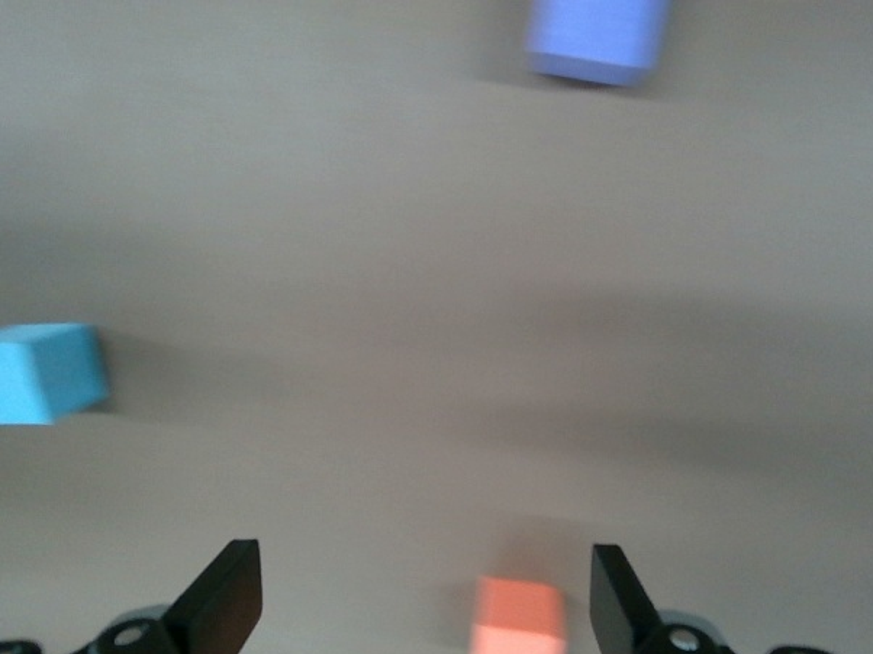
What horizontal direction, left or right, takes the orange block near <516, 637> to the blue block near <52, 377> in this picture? Left
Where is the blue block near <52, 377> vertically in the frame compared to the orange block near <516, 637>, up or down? Up
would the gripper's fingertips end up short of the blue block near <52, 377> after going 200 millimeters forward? Yep
